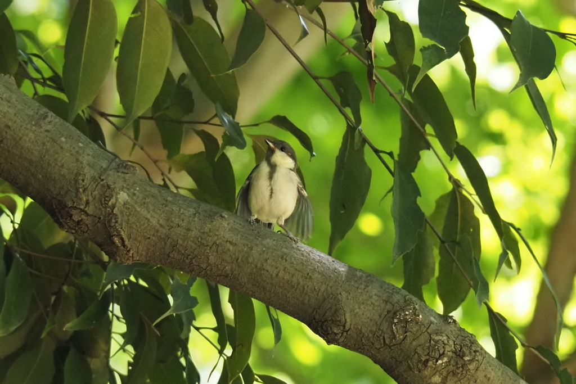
breadth of the small bird @ 278,194 - 6 centimetres.
length of the green leaf @ 348,188 - 10 centimetres.
camera range to the small bird @ 278,194 - 80 centimetres.
